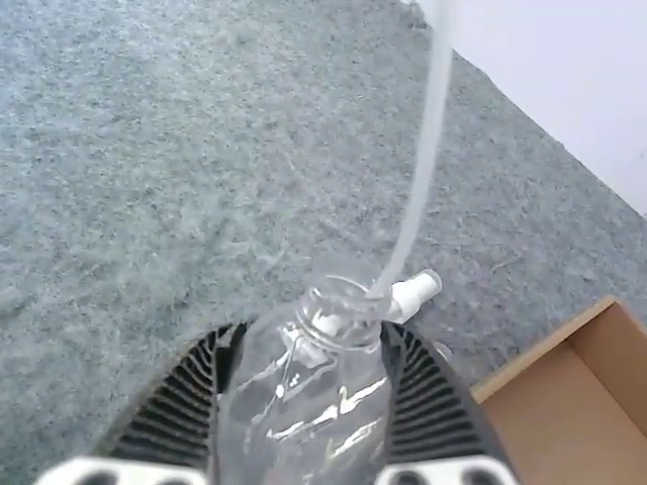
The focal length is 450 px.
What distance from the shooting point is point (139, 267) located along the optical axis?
26.7 centimetres

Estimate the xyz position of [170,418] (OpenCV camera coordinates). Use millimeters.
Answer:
(-31, 34, 89)

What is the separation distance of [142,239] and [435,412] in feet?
0.760

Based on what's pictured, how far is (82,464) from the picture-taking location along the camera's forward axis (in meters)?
0.074

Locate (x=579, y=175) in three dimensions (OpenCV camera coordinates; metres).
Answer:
(0.264, -0.073, 0.489)

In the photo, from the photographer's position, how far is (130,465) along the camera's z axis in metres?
0.075

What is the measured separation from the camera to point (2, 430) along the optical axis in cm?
20.7

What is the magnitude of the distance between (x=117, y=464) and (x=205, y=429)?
0.018m

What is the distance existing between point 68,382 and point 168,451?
180 mm

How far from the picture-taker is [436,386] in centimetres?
10.0

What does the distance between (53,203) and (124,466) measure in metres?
0.247

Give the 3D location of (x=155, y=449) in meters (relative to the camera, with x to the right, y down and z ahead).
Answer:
(-0.032, 0.037, 0.082)

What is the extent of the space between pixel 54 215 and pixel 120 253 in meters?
0.045

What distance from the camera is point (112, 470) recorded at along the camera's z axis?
0.241 ft

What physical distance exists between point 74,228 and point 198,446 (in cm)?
22.8

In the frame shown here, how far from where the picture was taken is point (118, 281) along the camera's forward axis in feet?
0.854

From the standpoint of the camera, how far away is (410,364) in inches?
4.29

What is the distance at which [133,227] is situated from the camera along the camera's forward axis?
279 millimetres
